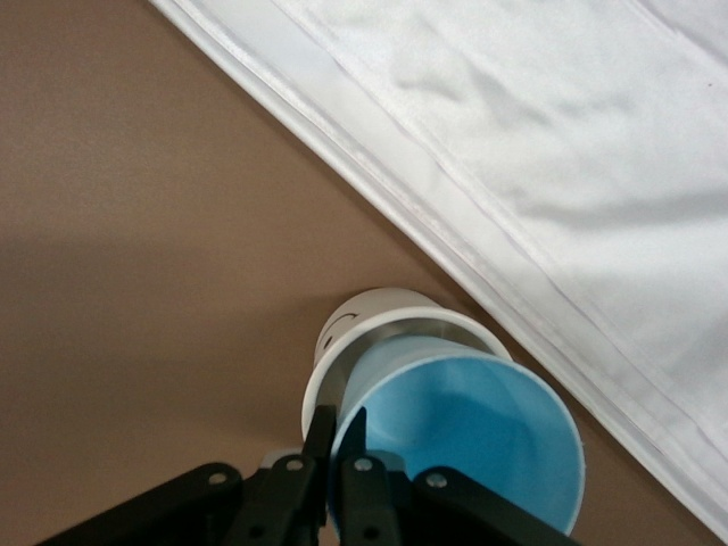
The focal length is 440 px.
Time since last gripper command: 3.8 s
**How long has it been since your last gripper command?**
It has been 3.8 s since my last gripper command.

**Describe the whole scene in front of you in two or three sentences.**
A black gripper reaches in from the bottom of the view and is at the rim of a blue cup, which sits partly inside a white cup with dark markings on its side. The cups are on a plain brown surface. A white, slightly wrinkled fabric with a stitched edge covers the upper right.

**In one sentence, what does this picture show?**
It shows a black gripper at a blue cup nested in a white one, on a brown surface beside a piece of white cloth.

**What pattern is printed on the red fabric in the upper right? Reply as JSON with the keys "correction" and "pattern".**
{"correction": "The fabric is white, not red.", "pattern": "none visible"}

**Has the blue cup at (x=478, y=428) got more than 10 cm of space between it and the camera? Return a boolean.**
True

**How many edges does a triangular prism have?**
Nine edges

